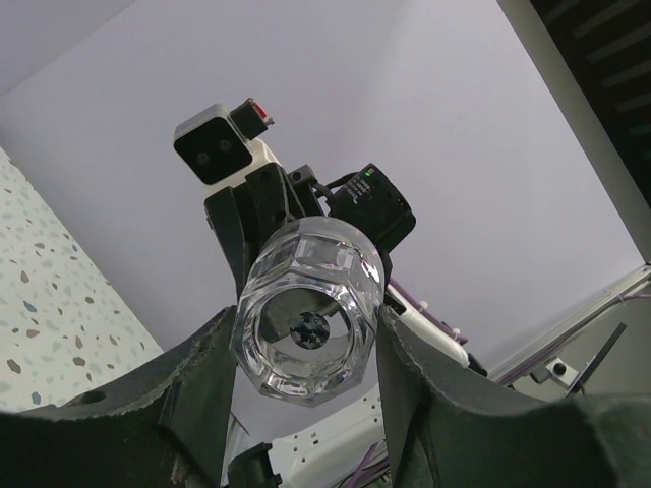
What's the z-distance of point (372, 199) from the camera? 12.6 in.
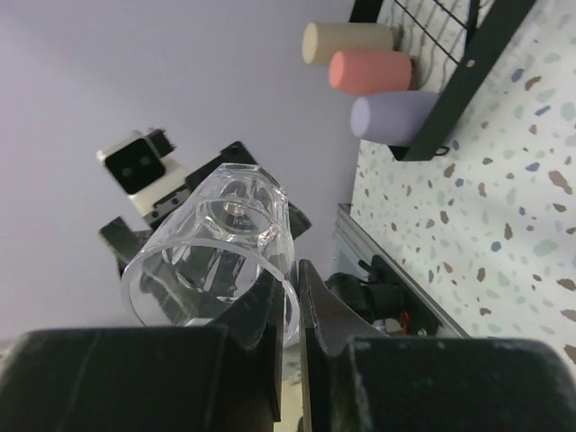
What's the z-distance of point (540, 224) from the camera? 14.6 in.
